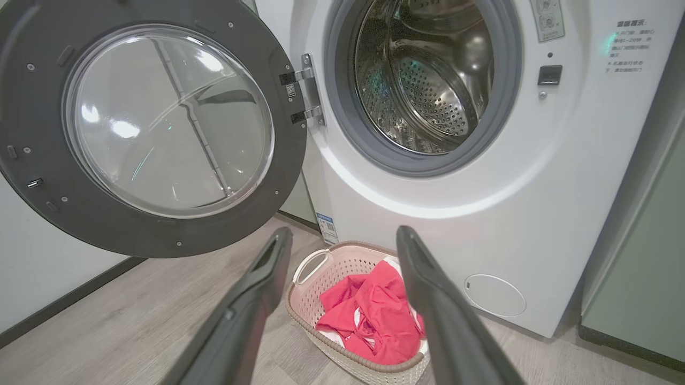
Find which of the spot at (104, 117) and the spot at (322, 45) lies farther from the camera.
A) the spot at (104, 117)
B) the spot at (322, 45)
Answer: B
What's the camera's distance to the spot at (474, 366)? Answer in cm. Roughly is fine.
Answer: 5 centimeters
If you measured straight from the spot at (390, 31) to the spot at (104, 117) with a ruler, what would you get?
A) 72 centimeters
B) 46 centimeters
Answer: A
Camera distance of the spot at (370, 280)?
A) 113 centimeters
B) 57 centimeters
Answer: B
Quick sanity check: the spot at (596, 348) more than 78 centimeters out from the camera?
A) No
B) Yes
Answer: A
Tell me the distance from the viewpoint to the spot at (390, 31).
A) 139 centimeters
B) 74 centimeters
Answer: B
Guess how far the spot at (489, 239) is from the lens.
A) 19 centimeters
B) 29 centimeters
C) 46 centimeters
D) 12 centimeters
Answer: C
